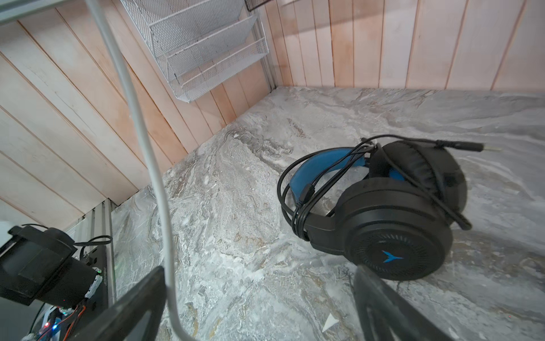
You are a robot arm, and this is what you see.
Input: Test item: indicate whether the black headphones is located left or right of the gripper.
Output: right
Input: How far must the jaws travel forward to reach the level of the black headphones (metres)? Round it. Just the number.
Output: 0.06
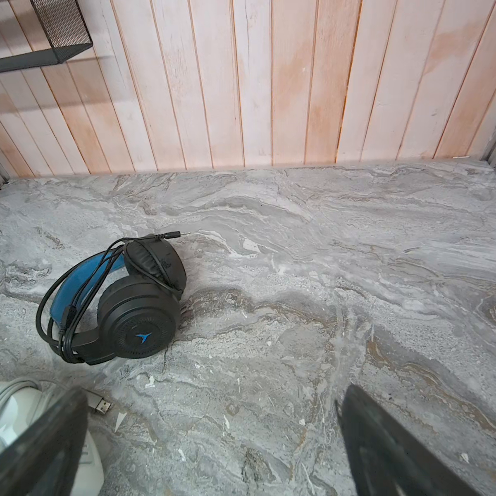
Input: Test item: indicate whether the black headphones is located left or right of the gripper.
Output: left
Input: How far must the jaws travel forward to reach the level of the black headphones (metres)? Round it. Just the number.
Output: 0.18
